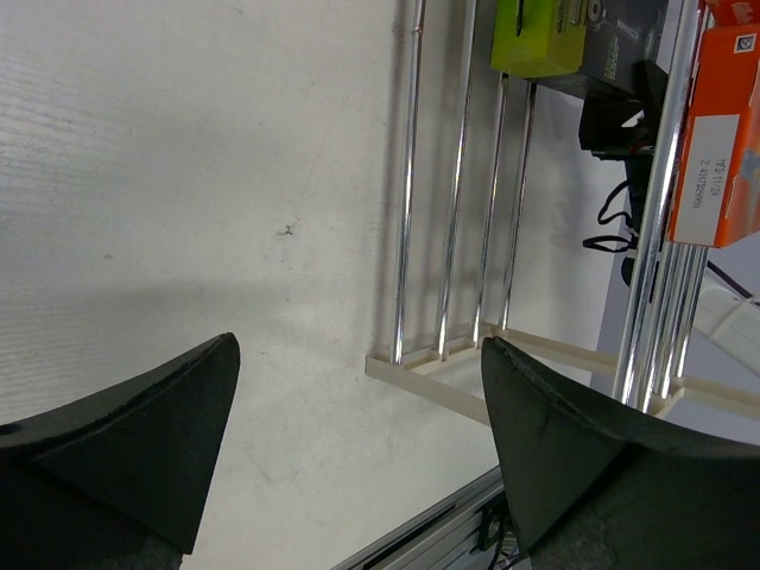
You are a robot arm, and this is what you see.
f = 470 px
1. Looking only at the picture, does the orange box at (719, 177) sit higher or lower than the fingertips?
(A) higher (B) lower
A
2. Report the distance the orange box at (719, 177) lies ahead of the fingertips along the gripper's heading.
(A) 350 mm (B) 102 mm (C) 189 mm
B
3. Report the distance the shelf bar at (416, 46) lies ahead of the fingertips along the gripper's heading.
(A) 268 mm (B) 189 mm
A
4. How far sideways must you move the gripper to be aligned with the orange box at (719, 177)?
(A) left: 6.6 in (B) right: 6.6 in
B
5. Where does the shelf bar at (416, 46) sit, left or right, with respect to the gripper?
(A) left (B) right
B
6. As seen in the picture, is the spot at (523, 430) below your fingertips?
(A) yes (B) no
A
